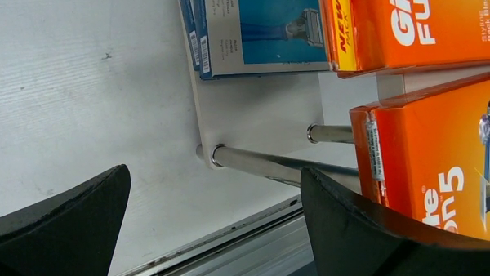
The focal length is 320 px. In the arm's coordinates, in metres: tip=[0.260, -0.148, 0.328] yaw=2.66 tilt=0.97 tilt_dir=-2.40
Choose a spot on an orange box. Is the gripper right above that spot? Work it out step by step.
Orange box: at (421, 140)
Spot straight below the gripper: (124, 146)
Gap right in the image ≈ 0.054 m
Gap up in the image ≈ 0.016 m
Image right, in the arm's axes = (cos(yaw), sin(yaw)) = (cos(2.66), sin(2.66)) = (-0.886, 0.463)
Image up, in the arm's axes = (-sin(yaw), cos(yaw)) = (-0.463, -0.886)
Move = gap right · image right + gap up · image up = 0.054 · (-0.886, 0.463) + 0.016 · (-0.463, -0.886) = (-0.055, 0.011) m
New position = tip + move = (0.260, -0.148) + (-0.055, 0.011) = (0.205, -0.137) m
Length of the move = √((-0.055)² + 0.011²) = 0.056 m
Lined up (within 0.02 m)? 0.056 ≥ 0.02, so no
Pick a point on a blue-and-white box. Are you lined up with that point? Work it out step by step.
Blue-and-white box: at (260, 24)
Spot straight below the gripper: (124, 146)
Gap right in the image ≈ 0.130 m
Gap up in the image ≈ 0.144 m
Image right, in the arm's axes = (cos(yaw), sin(yaw)) = (cos(2.66), sin(2.66)) = (-0.886, 0.463)
Image up, in the arm's axes = (-sin(yaw), cos(yaw)) = (-0.463, -0.886)
Move = gap right · image right + gap up · image up = 0.130 · (-0.886, 0.463) + 0.144 · (-0.463, -0.886) = (-0.182, -0.067) m
New position = tip + move = (0.260, -0.148) + (-0.182, -0.067) = (0.078, -0.215) m
Length of the move = √((-0.182)² + (-0.067)²) = 0.194 m
Lined up (within 0.02 m)? 0.194 ≥ 0.02, so no
